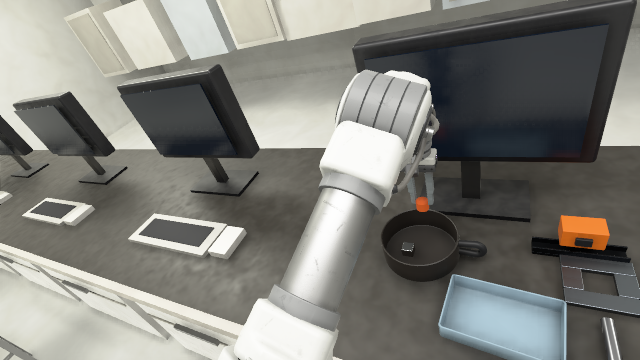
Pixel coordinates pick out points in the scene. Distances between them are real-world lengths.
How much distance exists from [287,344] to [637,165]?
1.157 metres

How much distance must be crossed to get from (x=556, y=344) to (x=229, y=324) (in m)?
0.760

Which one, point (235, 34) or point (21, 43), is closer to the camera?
point (235, 34)

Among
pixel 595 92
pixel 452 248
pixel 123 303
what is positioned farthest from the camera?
pixel 123 303

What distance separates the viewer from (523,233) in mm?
855

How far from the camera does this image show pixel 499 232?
2.880 feet

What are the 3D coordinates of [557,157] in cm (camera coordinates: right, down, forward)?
(57.4, -5.4, 78.3)

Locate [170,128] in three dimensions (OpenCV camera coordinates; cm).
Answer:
(-60.1, -20.7, 130.1)

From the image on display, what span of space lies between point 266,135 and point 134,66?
2.453 m

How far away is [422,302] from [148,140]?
4.989 m

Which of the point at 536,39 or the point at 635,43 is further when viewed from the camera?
the point at 635,43

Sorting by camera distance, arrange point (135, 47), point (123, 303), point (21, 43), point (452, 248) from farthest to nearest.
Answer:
point (21, 43), point (135, 47), point (123, 303), point (452, 248)

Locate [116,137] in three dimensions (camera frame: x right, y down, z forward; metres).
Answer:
(-3.384, -0.707, 5.384)

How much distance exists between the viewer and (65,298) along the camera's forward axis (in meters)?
2.520

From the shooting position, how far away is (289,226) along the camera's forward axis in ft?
3.739

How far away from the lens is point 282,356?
0.242 metres

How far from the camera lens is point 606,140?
2194mm

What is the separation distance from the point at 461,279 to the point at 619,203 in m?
0.484

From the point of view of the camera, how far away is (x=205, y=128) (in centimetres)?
121.2

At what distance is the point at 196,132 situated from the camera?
125.0 cm

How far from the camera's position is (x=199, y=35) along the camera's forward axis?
3.657 m

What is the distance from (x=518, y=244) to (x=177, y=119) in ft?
3.950

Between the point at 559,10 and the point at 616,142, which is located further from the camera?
the point at 616,142
